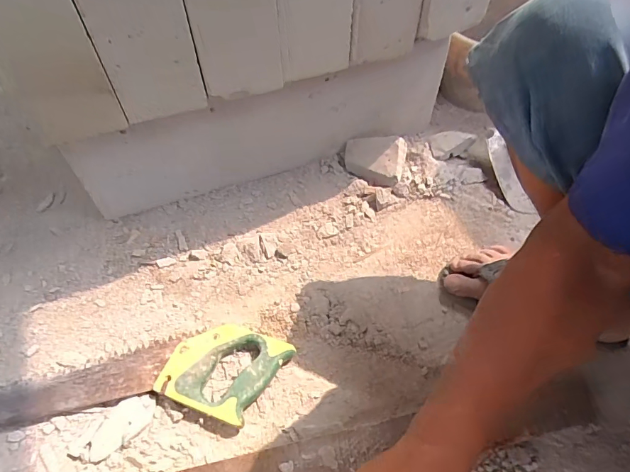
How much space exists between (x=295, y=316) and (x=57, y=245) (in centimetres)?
39.1

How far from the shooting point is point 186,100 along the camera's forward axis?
50.0 cm

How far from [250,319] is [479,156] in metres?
0.505

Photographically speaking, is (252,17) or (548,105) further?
(252,17)

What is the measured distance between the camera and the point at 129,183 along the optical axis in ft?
2.021

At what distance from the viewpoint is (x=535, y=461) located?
46.6 centimetres

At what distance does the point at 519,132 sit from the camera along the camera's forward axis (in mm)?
364

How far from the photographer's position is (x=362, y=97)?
25.77 inches

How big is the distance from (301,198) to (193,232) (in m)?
0.184

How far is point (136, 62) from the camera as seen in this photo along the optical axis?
447 millimetres

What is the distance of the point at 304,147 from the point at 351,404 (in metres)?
0.405

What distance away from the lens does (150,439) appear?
481mm

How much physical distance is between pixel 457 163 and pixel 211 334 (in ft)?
1.674

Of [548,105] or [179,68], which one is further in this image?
[179,68]

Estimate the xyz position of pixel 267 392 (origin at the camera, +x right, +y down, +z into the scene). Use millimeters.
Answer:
(-59, 195, 513)

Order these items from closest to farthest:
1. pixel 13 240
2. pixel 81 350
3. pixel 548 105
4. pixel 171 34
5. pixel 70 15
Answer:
pixel 548 105 < pixel 70 15 < pixel 171 34 < pixel 81 350 < pixel 13 240

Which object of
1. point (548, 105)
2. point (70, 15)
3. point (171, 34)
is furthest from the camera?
point (171, 34)

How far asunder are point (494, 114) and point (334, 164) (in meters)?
0.375

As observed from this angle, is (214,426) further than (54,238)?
No

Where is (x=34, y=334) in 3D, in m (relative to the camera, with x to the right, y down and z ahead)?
(-0.380, 0.134, 0.556)

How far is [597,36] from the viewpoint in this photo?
298 mm

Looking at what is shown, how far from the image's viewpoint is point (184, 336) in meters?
0.547

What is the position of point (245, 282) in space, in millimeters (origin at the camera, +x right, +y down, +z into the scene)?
(-102, 68, 598)
